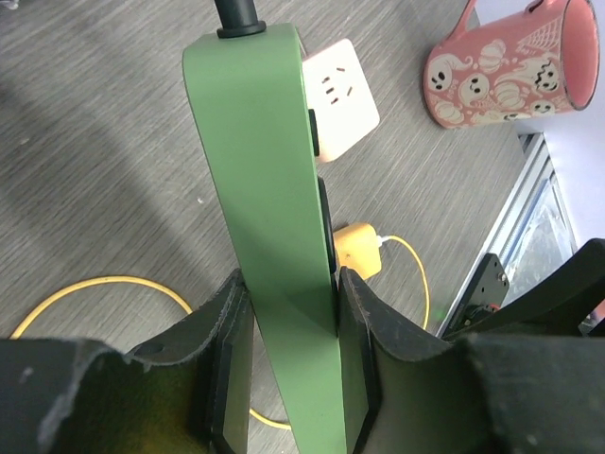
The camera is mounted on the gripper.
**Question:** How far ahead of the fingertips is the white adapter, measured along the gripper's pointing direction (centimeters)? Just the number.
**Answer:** 11.8

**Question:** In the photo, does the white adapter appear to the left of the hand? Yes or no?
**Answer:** No

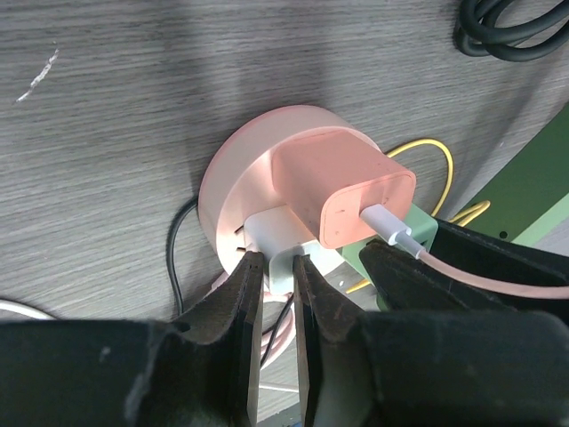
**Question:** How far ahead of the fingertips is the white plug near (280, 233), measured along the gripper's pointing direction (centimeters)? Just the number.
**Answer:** 0.7

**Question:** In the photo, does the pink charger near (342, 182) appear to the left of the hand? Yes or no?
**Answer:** No

